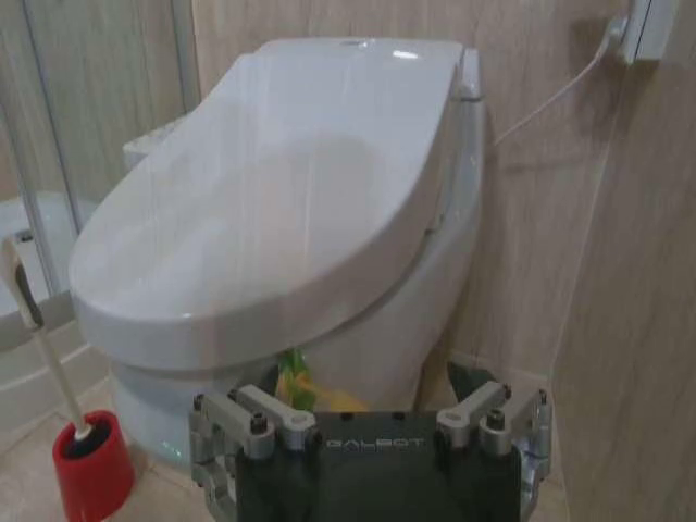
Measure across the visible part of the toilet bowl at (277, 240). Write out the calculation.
True size ≈ 56.8 cm
Opposite edges: (72, 293), (479, 189)
Size in the image = √((479 − 72)² + (293 − 189)²) = 420 px
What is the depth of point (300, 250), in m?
0.312
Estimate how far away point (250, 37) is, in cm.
93.5
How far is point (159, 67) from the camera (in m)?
1.006
